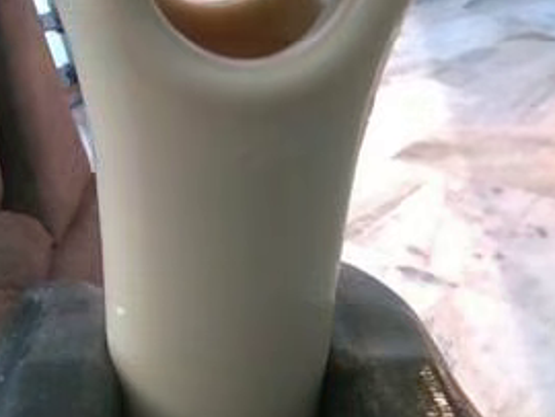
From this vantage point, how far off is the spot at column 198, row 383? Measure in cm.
7.0 cm.
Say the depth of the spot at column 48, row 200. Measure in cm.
Somewhere near 93.2 cm.
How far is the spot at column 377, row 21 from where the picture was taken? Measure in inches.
Looks like 2.5 in.
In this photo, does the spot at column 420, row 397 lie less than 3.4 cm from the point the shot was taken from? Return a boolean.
false
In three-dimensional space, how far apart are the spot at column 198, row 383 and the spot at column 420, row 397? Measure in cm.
Straight line: 1.8 cm.
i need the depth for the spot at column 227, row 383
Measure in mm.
It's about 70 mm away.
